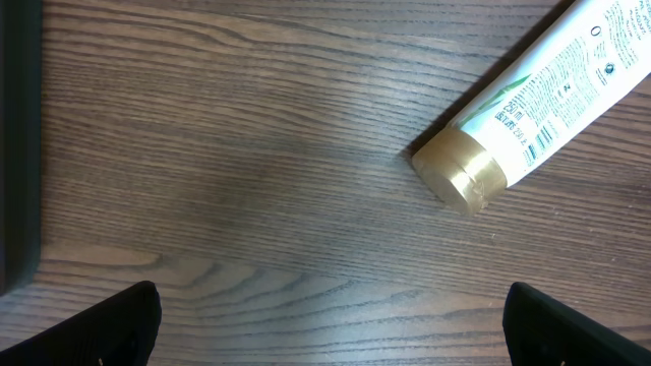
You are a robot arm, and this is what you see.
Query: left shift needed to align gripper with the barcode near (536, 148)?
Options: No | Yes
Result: No
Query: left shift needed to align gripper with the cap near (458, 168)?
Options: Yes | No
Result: No
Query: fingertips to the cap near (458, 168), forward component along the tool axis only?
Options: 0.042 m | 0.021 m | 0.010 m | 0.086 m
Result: 0.086 m
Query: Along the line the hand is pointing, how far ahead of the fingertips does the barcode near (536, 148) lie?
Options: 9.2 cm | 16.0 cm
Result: 9.2 cm
